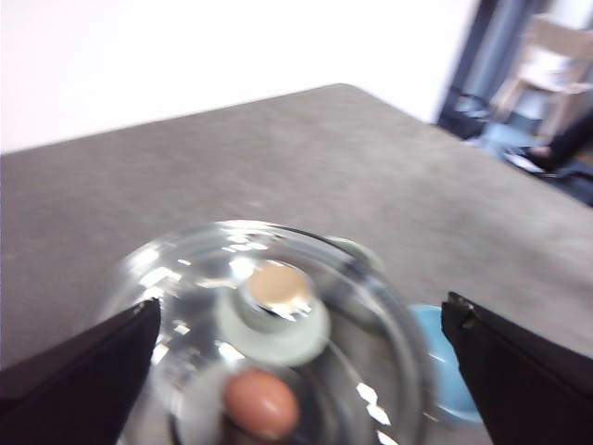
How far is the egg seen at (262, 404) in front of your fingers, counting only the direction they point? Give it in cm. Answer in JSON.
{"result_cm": 13.1}

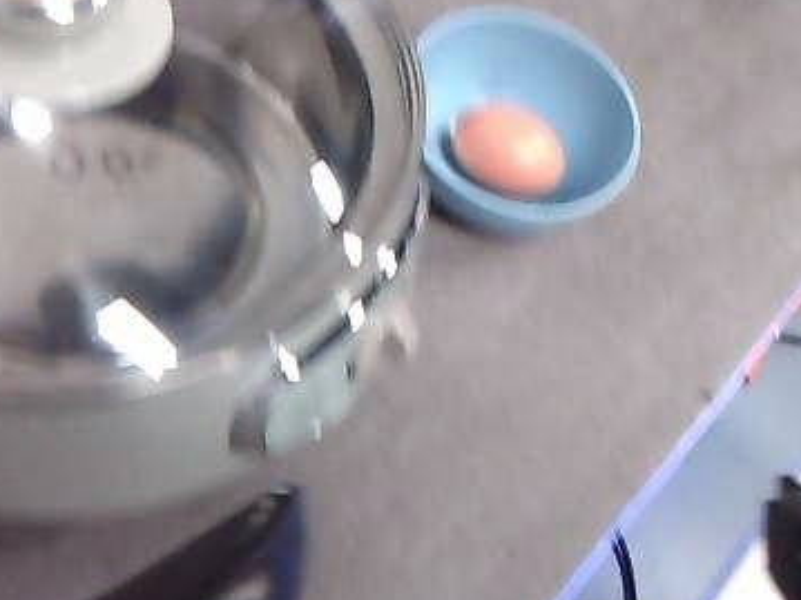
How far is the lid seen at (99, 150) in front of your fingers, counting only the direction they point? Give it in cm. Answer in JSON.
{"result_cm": 30.6}

